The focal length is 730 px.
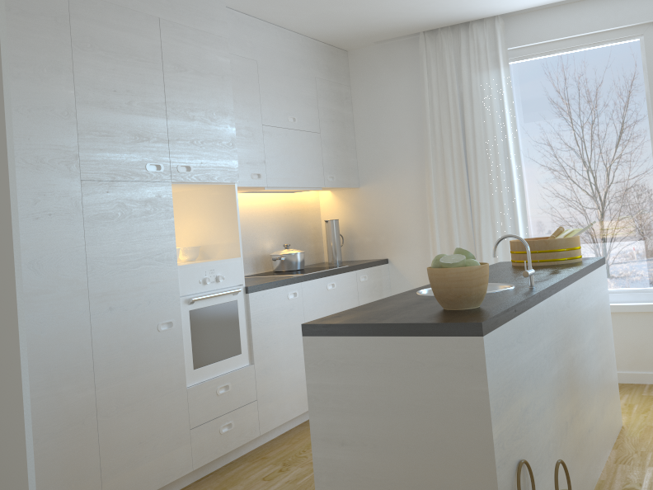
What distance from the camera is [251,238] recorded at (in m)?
5.32

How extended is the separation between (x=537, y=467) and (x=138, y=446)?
70.9 inches

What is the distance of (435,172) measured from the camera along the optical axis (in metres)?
5.68

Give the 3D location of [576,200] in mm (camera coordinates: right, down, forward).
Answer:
(1818, -330, 5342)

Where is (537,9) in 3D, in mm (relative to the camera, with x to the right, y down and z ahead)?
(1551, -1724, 5271)

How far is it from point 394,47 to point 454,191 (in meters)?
1.28

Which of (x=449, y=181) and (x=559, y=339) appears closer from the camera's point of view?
(x=559, y=339)

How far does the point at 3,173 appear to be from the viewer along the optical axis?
1.73 meters

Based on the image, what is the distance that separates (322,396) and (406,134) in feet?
12.4

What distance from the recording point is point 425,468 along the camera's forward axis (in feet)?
7.31

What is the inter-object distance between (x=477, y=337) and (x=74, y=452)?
1.85 meters

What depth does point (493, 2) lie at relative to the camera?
16.3 feet

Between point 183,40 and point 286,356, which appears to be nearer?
point 183,40

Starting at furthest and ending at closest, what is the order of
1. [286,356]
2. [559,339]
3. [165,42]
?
[286,356], [165,42], [559,339]

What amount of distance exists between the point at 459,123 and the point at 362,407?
364 centimetres

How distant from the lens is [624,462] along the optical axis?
3657mm

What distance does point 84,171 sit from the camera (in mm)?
3181

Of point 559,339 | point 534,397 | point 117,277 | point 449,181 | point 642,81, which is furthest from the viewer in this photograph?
point 449,181

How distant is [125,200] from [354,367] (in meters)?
1.60

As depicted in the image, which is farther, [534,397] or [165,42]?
[165,42]

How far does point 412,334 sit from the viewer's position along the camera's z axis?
222 cm

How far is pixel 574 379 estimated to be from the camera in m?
3.18

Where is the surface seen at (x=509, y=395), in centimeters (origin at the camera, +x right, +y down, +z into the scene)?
(56, 46, 231)
